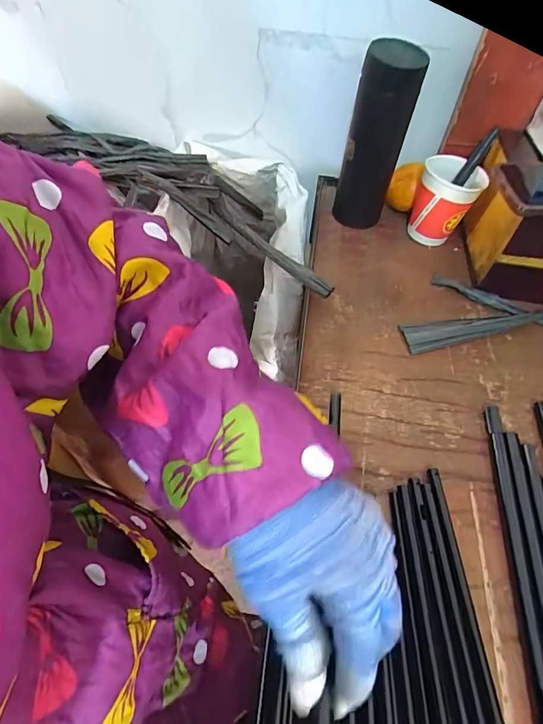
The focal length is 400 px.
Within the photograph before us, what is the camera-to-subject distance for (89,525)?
0.327 metres

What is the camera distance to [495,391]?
390 mm

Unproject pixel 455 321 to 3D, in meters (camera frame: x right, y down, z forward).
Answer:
(0.201, -0.044, 0.434)

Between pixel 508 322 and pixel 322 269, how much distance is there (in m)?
0.213

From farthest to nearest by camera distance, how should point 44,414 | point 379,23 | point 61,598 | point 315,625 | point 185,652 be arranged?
point 379,23
point 185,652
point 61,598
point 44,414
point 315,625

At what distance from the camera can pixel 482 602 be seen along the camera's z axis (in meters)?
0.282

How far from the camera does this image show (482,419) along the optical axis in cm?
37.0

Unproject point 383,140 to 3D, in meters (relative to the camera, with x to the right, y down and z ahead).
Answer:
(0.125, -0.247, 0.442)

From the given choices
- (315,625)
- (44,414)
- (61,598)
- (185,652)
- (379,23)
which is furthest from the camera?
(379,23)

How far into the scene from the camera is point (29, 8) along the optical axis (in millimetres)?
468

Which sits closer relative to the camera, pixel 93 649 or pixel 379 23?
pixel 93 649

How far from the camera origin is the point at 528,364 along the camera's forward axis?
16.38 inches

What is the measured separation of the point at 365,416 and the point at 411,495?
7.9cm

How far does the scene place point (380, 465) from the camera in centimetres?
33.8

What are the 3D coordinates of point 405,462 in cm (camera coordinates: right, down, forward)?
(11.5, 8.6, 34.1)

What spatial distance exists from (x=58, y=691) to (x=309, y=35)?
0.653 metres

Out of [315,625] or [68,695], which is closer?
[315,625]

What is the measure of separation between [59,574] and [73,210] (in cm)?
23.1

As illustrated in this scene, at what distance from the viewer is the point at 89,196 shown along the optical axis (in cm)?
23.4

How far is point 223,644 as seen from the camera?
14.69 inches

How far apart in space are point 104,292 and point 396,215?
45.5cm

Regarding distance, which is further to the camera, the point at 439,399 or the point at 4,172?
the point at 439,399

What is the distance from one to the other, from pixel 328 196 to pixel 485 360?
1.142ft
